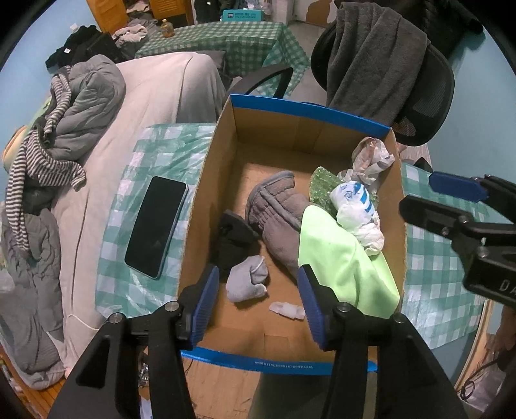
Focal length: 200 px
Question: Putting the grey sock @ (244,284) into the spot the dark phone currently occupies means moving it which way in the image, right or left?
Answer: Left.

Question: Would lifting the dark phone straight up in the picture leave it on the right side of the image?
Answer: No.

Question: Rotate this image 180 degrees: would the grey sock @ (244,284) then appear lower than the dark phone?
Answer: No.

